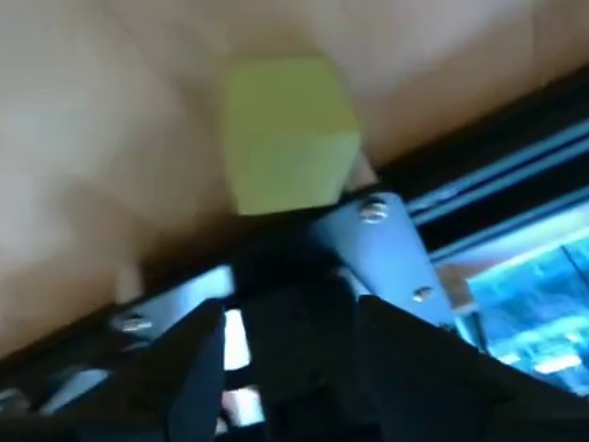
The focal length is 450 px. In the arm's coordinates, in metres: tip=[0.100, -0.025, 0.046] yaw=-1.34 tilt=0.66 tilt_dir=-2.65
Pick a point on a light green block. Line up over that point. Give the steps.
Light green block: at (291, 131)
Where the gripper would land: (259, 206)
Error right in the image ≈ 0.007 m
Error up in the image ≈ 0.027 m
Image right, in the arm's axes = (cos(yaw), sin(yaw)) = (cos(-1.34), sin(-1.34)) = (0.229, -0.973)
Image up, in the arm's axes = (-sin(yaw), cos(yaw)) = (0.973, 0.229)
Move = error right × image right + error up × image up = 0.007 × (0.229, -0.973) + 0.027 × (0.973, 0.229) = (0.028, -0.001) m
New position = tip + move = (0.100, -0.025) + (0.028, -0.001) = (0.128, -0.026) m
Length of the move = √(0.028² + (-0.001)²) = 0.028 m
Lined up before the move (within 0.02 m)? 0.028 ≥ 0.02, so no
